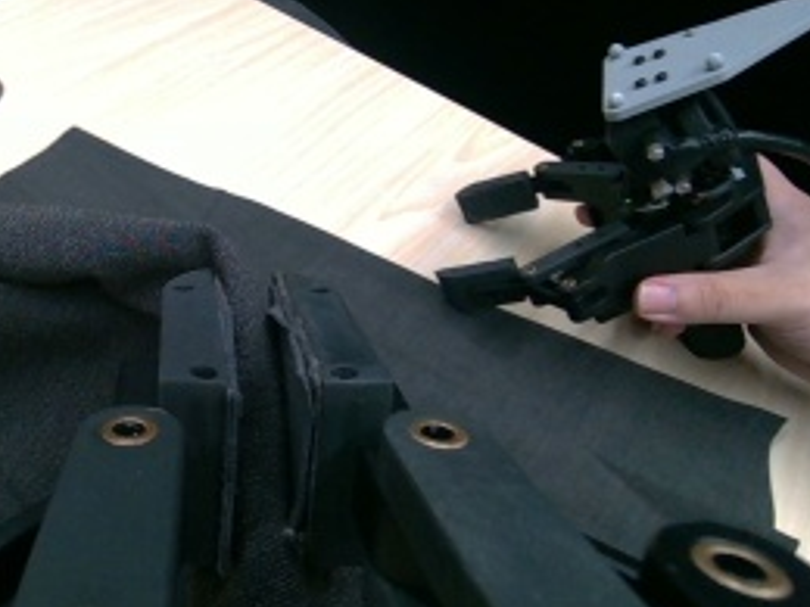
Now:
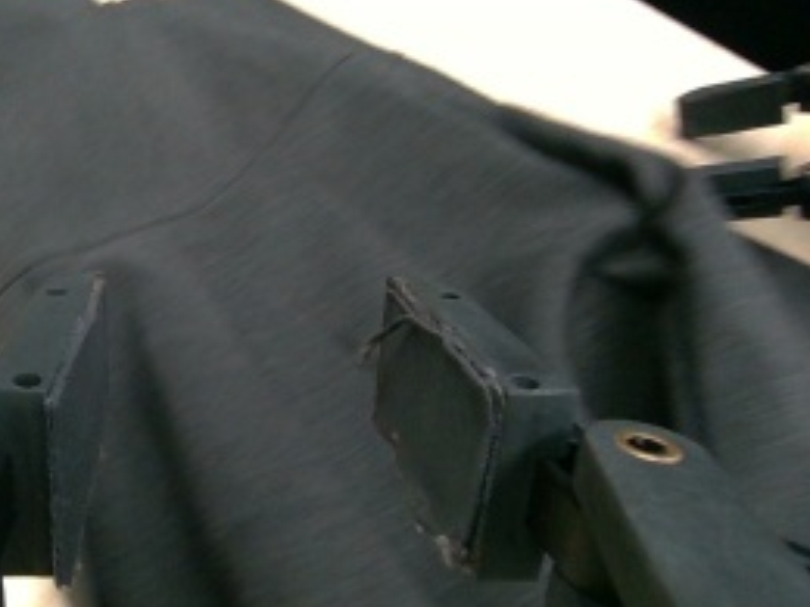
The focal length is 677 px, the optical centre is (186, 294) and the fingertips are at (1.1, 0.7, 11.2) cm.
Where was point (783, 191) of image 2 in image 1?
[515, 286]
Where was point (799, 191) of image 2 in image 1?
[525, 287]
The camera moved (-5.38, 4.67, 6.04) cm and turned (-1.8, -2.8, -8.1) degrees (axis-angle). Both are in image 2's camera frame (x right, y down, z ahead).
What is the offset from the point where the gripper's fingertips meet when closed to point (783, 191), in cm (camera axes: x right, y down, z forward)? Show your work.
In image 1: (515, 286)
Lens distortion: small
Without the rotation = (515, 286) rotated by (1.8, 2.8, 8.1) degrees = (556, 314)
Parallax in x = 556 - 783 = -227 px
Pixels from centre = 556 - 186 = 370 px
Depth = (focal length * move right - pixels from centre * move ahead) / parallax = (677 * (-5.38) - 370 * 6.04) / (-227) = (-3642.26 - 2234.8) / (-227) = -5877.06 / (-227) = 25.9 cm
Right of the camera: about 23.1 cm
Down from the camera: about -4.0 cm
From the fingertips = (right, down, depth) - fingertips = (23.1, -4.0, 25.9) - (1.1, 0.7, 11.2) = (22.0, -4.7, 14.7) cm
Between the fingers? no
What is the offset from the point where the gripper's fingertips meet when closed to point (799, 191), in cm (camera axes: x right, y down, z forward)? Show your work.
In image 1: (525, 287)
Lens distortion: small
Without the rotation = (525, 287) rotated by (1.8, 2.8, 8.1) degrees = (566, 317)
Parallax in x = 566 - 799 = -233 px
Pixels from centre = 566 - 186 = 380 px
Depth = (focal length * move right - pixels from centre * move ahead) / parallax = (677 * (-5.38) - 380 * 6.04) / (-233) = (-3642.26 - 2295.2) / (-233) = -5937.46 / (-233) = 25.5 cm
Right of the camera: about 23.3 cm
Down from the camera: about -3.9 cm
From the fingertips = (right, down, depth) - fingertips = (23.3, -3.9, 25.5) - (1.1, 0.7, 11.2) = (22.2, -4.6, 14.3) cm
Between the fingers? no
